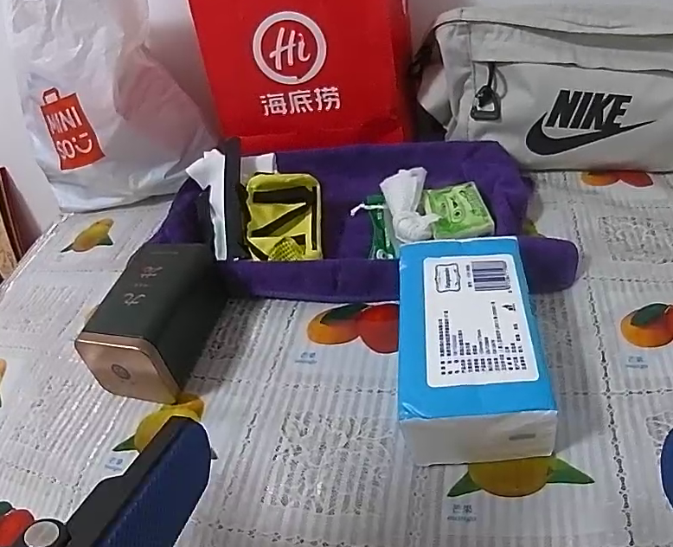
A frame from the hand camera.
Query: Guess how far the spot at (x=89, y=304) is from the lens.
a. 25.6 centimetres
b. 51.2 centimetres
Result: b
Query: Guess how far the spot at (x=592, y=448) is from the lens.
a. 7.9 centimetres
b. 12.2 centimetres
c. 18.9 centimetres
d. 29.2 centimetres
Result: d
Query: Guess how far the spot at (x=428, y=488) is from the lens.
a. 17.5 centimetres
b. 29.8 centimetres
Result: b
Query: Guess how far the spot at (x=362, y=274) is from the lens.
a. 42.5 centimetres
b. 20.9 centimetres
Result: a
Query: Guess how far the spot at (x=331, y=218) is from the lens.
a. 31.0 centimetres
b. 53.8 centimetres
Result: b
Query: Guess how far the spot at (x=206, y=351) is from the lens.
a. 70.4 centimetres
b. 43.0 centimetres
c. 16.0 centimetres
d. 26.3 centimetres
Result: b
